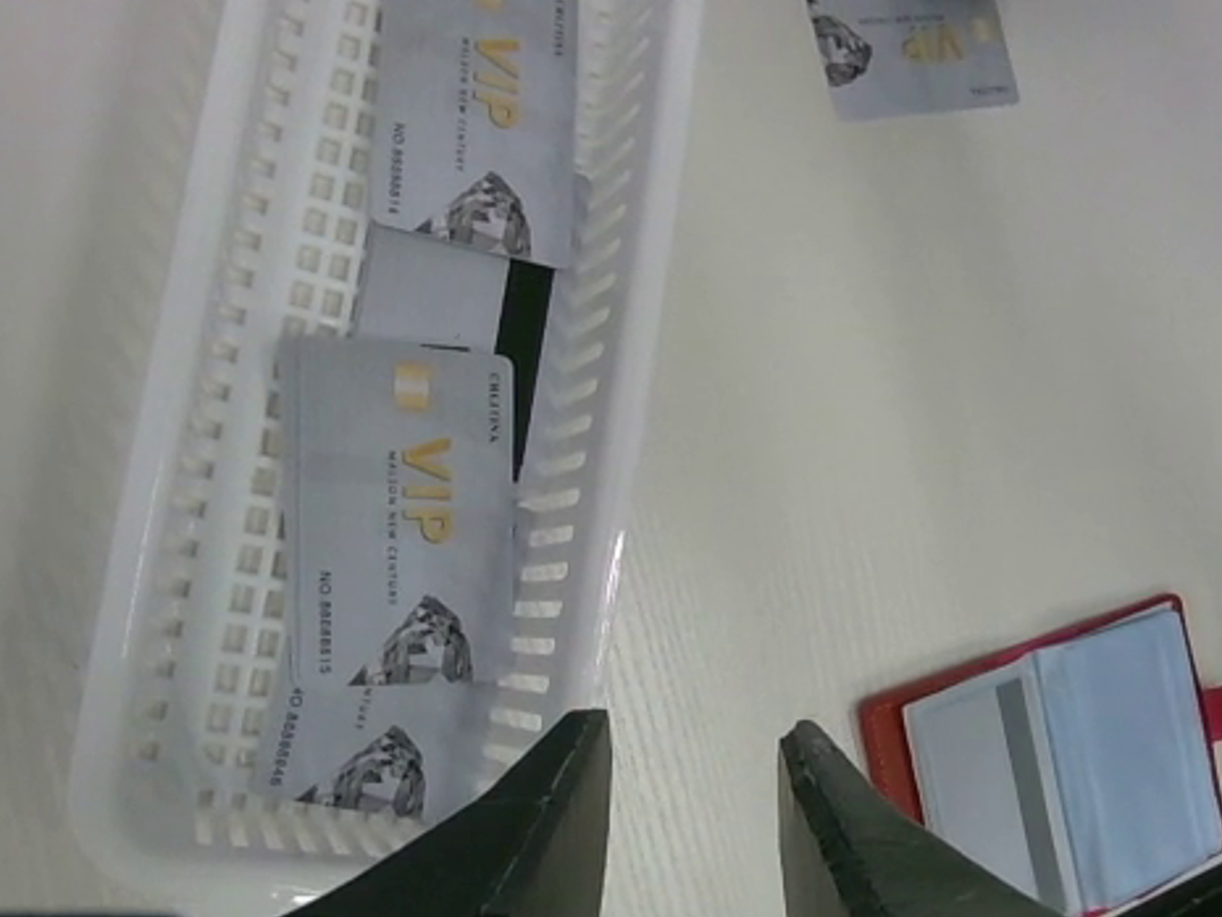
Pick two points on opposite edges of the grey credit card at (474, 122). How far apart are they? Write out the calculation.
Physical size ≈ 5.4 cm
Edge pixels: (378, 121), (572, 125)
Size in pixels = √((572 − 378)² + (125 − 121)²) = 194 px
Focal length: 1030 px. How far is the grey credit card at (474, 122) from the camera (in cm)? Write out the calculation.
Depth = focal length × physical size ÷ size in pixels = 1030 × 5.4 ÷ 194 = 28.7 cm
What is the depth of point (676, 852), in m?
0.30
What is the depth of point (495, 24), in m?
0.28
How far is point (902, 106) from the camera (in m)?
0.34
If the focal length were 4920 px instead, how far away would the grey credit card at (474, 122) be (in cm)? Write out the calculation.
Depth = focal length × physical size ÷ size in pixels = 4920 × 5.4 ÷ 194 = 136.9 cm
